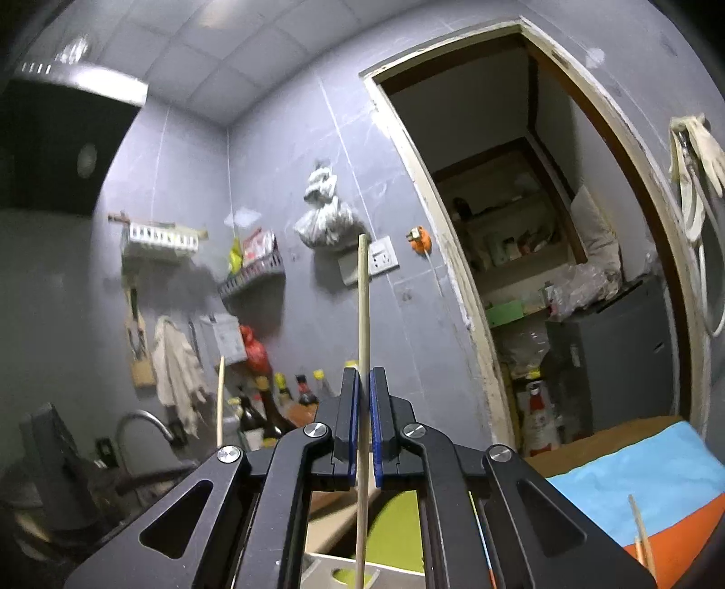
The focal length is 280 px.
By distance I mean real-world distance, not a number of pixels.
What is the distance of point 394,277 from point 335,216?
0.230 m

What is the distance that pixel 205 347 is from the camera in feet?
2.636

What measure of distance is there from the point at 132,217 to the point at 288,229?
56.4cm

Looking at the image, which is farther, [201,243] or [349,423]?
[201,243]

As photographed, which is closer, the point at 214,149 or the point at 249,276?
the point at 249,276

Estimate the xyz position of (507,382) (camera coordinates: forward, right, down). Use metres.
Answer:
(1.439, 0.876, 0.472)

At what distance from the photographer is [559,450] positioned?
318 millimetres

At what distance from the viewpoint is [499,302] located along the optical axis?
1.775 meters

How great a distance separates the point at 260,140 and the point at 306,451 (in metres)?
1.297

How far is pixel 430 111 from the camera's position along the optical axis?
50.85 inches

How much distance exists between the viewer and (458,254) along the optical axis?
0.684 metres

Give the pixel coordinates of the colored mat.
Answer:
(657, 480)

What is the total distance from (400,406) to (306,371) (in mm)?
814

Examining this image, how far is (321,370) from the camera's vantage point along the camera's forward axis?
836 mm

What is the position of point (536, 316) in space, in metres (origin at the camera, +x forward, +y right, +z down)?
(1.578, 1.170, 0.089)

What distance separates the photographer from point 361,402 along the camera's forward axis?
0.357 ft

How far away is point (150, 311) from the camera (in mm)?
659
